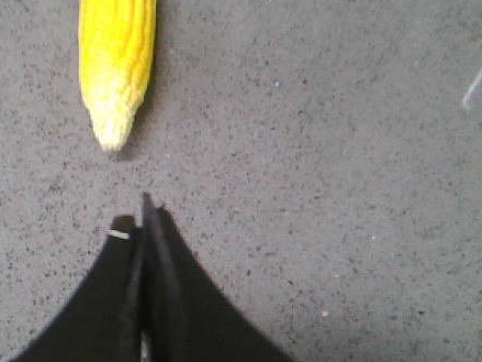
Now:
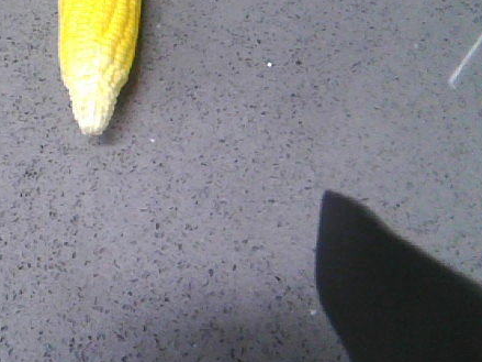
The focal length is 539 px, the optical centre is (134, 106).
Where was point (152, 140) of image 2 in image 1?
[167, 155]
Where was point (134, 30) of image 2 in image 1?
[149, 55]
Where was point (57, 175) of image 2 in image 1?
[80, 189]
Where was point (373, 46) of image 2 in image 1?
[376, 65]
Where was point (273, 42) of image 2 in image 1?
[280, 63]
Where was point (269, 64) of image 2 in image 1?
[277, 83]
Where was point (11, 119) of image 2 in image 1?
[36, 139]
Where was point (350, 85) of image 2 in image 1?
[355, 101]
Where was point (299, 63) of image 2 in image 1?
[305, 82]
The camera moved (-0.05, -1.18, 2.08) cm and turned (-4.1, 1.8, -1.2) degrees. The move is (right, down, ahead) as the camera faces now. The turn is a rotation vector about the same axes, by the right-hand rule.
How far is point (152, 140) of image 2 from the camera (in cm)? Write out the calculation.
Same point in image 1: (167, 155)
Lens distortion: small
Without the rotation = (167, 155) rotated by (4.1, -1.8, 1.2) degrees = (149, 117)
Shift in y = 117 - 140 = -23 px
Pixels from centre = 117 - 106 = 11 px
Depth = (focal length * move down - pixels from centre * move ahead) / shift = (539 * (-1.18) - 11 * 2.08) / (-23) = (-636.02 - 22.88) / (-23) = -658.9 / (-23) = 28.6 cm
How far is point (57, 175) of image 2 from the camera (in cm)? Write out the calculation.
Same point in image 1: (80, 189)
Lens distortion: small
Without the rotation = (80, 189) rotated by (4.1, -1.8, 1.2) degrees = (62, 149)
Shift in y = 149 - 175 = -26 px
Pixels from centre = 149 - 106 = 43 px
Depth = (focal length * move down - pixels from centre * move ahead) / shift = (539 * (-1.18) - 43 * 2.08) / (-26) = (-636.02 - 89.44) / (-26) = -725.46 / (-26) = 27.9 cm
